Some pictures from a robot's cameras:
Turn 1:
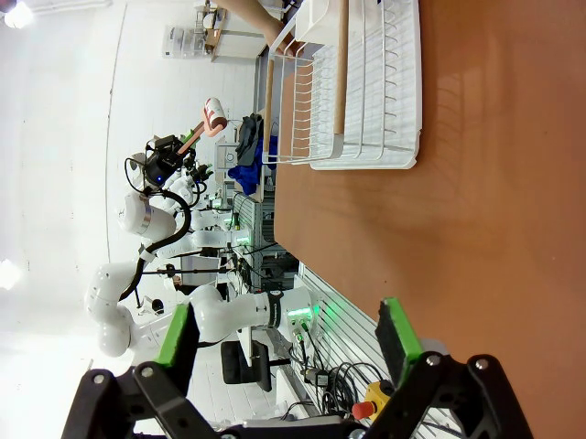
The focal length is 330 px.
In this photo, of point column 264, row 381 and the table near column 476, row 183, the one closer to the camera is the table near column 476, row 183.
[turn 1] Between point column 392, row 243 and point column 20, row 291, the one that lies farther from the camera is point column 20, row 291.
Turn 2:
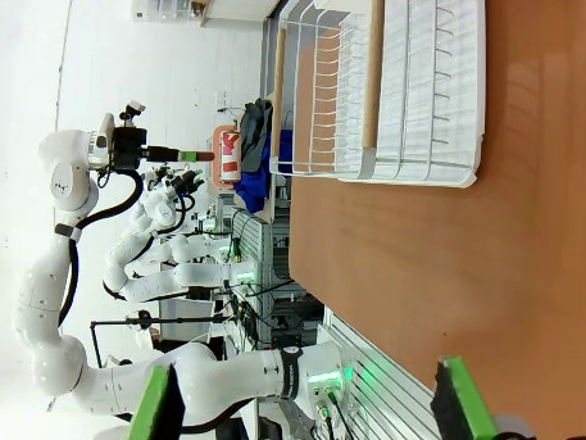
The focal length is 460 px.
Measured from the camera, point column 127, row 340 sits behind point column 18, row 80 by 0.56 m.
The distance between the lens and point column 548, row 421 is 0.37 m.
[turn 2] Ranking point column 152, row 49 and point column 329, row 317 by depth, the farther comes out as point column 152, row 49.
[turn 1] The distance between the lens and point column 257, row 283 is 2.15 m.
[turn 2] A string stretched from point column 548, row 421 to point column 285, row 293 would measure 1.76 m.
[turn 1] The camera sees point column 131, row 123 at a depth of 3.46 m.
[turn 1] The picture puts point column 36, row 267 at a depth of 3.26 m.
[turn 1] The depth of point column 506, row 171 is 0.33 m.
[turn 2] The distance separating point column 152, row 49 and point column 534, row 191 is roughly 3.93 m.
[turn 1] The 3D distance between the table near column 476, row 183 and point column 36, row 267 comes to 4.55 m.
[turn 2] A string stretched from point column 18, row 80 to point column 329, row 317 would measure 3.65 m.
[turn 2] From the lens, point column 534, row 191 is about 0.42 m away.
